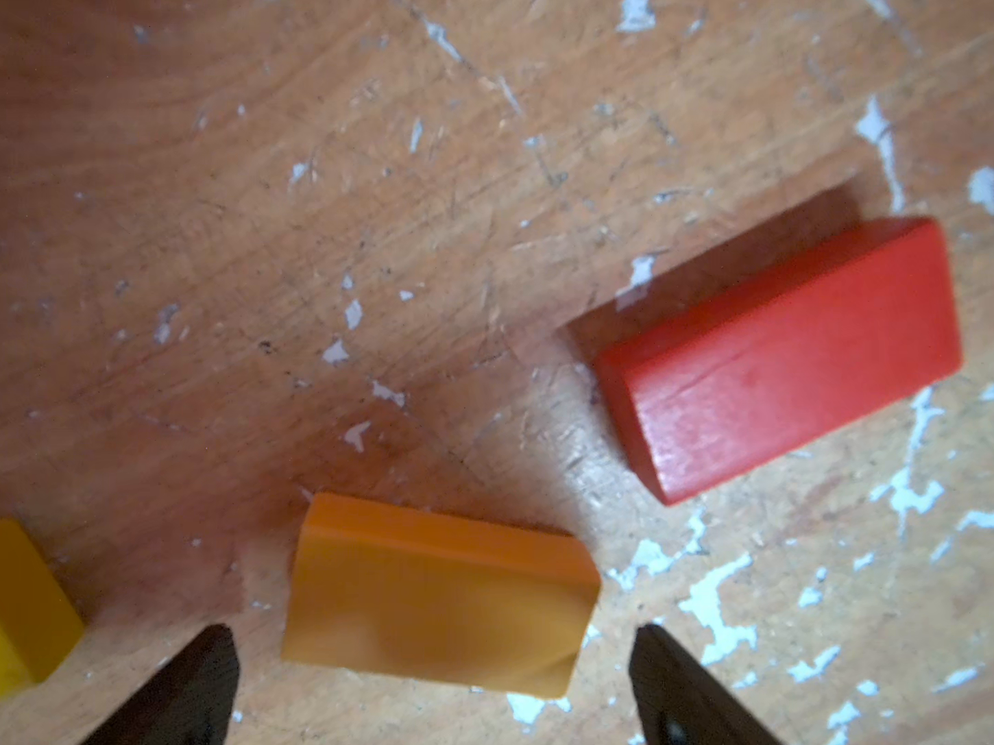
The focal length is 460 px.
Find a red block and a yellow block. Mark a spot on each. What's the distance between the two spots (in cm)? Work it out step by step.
Red block: pixel (829, 336), depth ≈ 8.3 cm
Yellow block: pixel (426, 595), depth ≈ 8.9 cm
Offset in the image plane ≈ 8.6 cm
Depth offset = 8.9 - 8.3 = 0.6 cm
Straight-line distance = √(offset in the image plane² + depth offset²) = √(8.6² + 0.6²) = 8.6 cm
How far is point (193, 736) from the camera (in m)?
0.084
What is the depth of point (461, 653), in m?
0.093
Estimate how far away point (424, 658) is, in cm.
9.2
